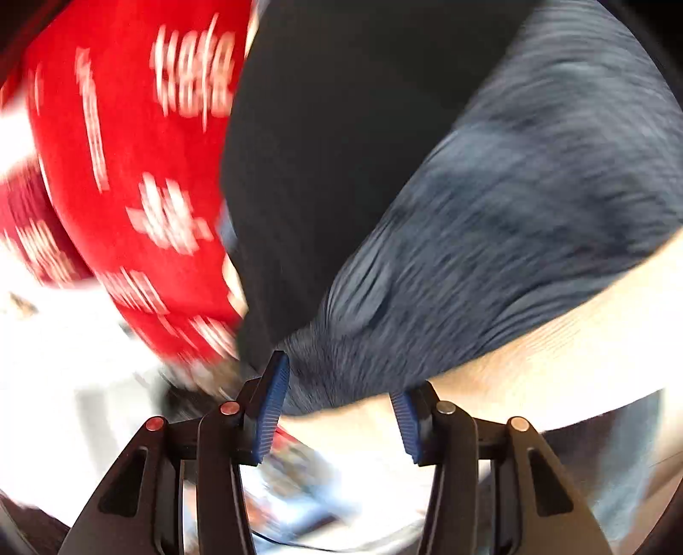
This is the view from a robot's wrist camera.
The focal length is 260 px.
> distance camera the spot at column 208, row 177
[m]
It's roughly 0.430 m from the lens.
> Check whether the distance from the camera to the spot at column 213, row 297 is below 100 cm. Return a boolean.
true
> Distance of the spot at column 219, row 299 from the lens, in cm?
80.9 cm, roughly.
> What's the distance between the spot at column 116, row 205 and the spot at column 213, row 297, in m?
0.441 m or so.
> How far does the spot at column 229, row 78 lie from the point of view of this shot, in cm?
Around 27.6 cm.
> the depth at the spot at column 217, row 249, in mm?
The camera is 601 mm from the spot at column 217, row 249.
